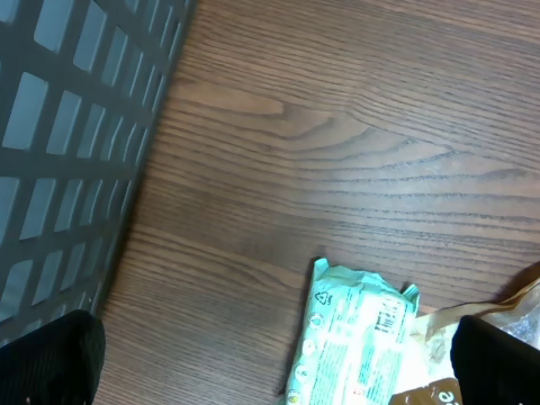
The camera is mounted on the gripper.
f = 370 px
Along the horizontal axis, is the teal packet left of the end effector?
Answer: no
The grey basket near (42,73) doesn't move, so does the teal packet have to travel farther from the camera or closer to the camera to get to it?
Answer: closer
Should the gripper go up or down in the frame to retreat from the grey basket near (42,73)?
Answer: down
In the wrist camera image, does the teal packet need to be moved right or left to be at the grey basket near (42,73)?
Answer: left
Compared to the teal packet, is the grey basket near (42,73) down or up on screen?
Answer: up
